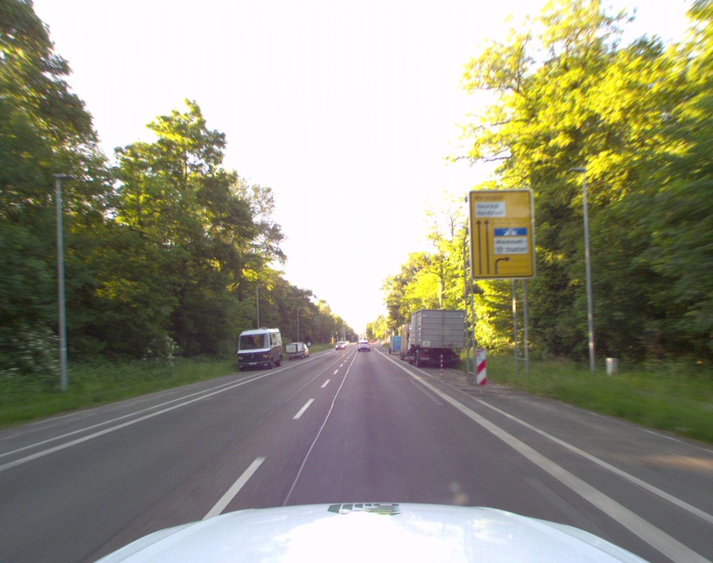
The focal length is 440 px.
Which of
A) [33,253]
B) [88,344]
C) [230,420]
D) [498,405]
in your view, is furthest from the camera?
[88,344]

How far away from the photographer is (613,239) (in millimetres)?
19005

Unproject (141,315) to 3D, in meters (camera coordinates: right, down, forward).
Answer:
(-11.44, 1.84, 23.14)

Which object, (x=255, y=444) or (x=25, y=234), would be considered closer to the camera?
(x=255, y=444)

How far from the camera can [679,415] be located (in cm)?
714

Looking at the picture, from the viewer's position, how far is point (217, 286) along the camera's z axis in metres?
31.6

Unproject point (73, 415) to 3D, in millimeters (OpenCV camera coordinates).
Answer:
(-7226, 3389, 10802)

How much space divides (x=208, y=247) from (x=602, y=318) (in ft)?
81.2

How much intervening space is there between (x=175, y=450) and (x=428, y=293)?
205ft

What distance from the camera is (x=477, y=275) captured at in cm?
1432

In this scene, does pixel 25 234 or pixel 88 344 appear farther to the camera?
pixel 88 344

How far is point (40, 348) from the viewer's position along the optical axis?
1733 centimetres

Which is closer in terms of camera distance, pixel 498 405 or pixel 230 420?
pixel 230 420

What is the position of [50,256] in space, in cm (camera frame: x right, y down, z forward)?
(-1410, -108, 2045)

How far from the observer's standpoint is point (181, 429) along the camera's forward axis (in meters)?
7.81

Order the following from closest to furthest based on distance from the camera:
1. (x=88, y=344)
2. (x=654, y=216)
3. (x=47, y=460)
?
(x=47, y=460)
(x=654, y=216)
(x=88, y=344)

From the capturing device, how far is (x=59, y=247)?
817 inches

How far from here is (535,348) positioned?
28.4m

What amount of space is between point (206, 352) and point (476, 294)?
2537 centimetres

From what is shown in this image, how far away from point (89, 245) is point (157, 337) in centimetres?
631

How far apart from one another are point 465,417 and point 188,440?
200 inches

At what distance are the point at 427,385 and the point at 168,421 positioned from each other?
8347 mm

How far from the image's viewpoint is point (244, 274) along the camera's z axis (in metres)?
59.2
